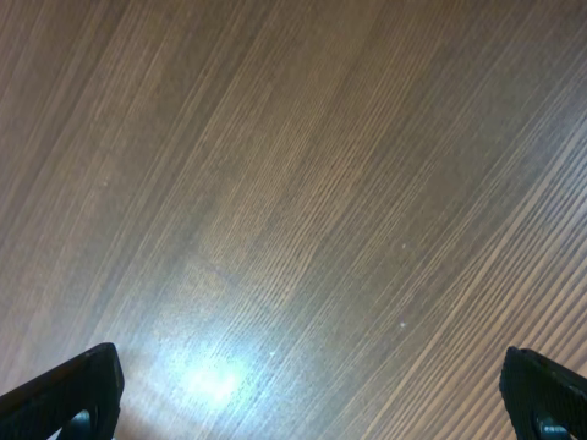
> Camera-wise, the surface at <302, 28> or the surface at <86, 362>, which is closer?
the surface at <86, 362>
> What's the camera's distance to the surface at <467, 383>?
32.3 centimeters
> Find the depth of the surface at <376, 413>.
34.7 centimeters
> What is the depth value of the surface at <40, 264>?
41.9 centimeters
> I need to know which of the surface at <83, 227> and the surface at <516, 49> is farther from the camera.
the surface at <83, 227>
